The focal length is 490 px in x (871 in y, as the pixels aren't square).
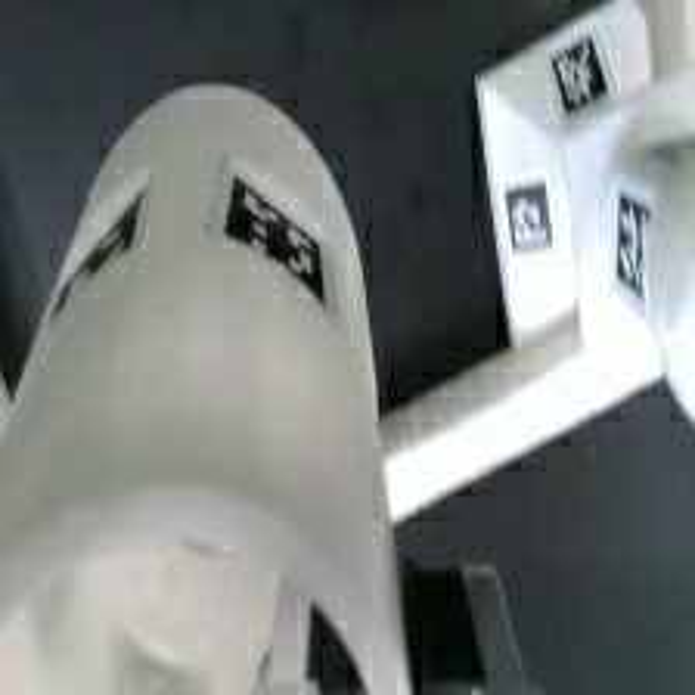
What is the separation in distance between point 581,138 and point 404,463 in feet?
0.388

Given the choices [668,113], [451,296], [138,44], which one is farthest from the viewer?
[451,296]

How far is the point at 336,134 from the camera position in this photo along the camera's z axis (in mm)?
250

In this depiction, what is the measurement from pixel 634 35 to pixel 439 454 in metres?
0.146

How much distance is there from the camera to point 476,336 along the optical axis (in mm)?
274

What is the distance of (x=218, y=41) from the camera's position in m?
0.239

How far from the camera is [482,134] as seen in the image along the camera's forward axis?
25.4 cm

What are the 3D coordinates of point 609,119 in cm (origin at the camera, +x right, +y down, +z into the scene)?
(10.1, -4.9, 19.2)

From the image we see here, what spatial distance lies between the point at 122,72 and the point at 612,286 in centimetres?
23.0

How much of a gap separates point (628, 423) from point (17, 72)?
34.4cm

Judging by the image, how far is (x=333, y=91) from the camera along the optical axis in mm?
246

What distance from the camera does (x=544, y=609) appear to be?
0.312 meters

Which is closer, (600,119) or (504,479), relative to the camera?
(600,119)

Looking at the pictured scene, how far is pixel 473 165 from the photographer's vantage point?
257 mm

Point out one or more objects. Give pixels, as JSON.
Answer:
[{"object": "shade", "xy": [218, 404]}]

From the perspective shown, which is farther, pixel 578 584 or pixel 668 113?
pixel 578 584

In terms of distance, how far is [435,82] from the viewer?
0.248 meters

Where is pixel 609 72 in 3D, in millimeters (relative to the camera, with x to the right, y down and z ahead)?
(121, -71, 231)
